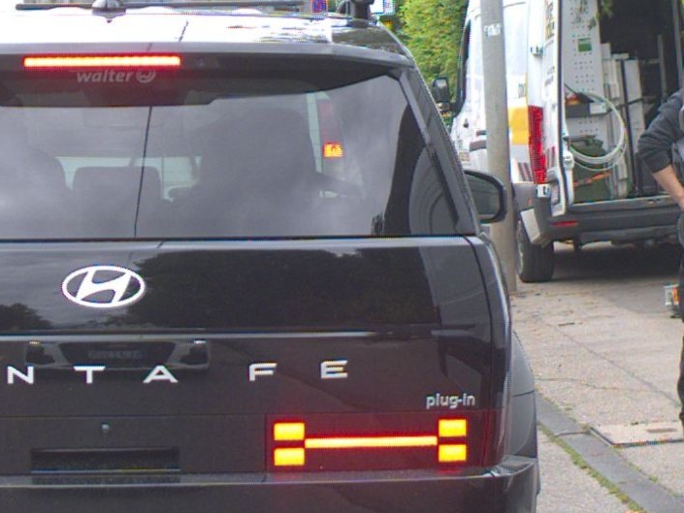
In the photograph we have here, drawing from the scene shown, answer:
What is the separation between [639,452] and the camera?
14076mm

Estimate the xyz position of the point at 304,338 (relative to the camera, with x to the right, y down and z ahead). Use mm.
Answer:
(-76, 166, 6706)

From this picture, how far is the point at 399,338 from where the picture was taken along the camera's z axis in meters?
6.67

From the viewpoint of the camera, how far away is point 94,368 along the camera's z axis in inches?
262

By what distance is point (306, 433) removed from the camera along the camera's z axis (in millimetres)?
6681

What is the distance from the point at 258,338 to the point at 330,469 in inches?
11.6

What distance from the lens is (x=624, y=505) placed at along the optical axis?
12.6 m

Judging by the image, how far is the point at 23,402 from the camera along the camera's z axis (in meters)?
6.53

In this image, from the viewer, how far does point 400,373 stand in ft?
21.9

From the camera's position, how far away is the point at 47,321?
21.8 feet

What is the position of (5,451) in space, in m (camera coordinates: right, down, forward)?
(-0.68, 0.39, 6.70)

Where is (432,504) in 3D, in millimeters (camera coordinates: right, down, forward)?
(181, 494, 6684)

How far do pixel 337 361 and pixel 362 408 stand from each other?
0.35ft

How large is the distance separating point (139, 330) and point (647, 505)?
597 cm

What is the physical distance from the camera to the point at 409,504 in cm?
672
